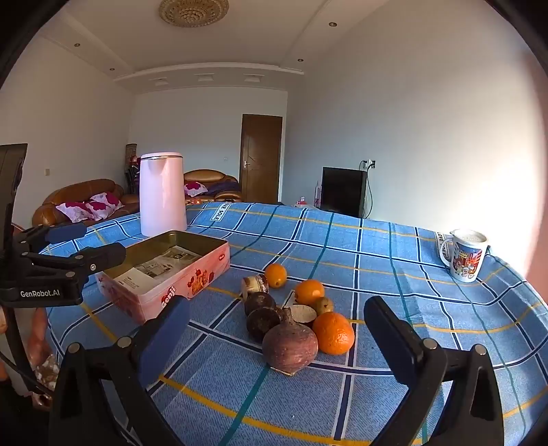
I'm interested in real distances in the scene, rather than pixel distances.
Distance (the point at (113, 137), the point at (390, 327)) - 4.70 m
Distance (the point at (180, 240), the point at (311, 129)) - 3.11 m
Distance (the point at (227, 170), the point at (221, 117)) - 1.20 m
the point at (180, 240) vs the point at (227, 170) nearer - the point at (180, 240)
